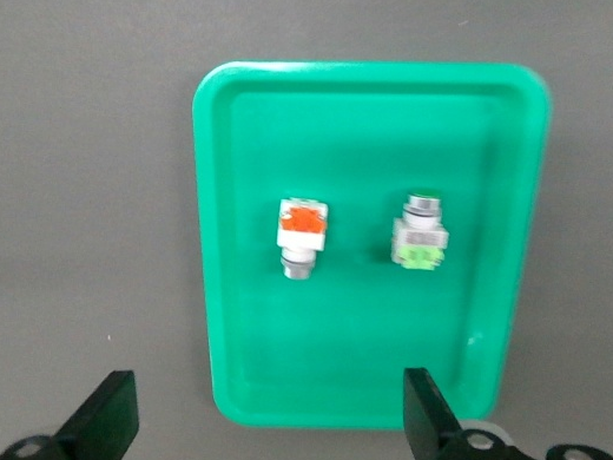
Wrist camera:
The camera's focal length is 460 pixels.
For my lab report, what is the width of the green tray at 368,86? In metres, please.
About 0.265 metres, judging by the image.
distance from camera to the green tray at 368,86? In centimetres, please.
The depth is 34.6 centimetres.
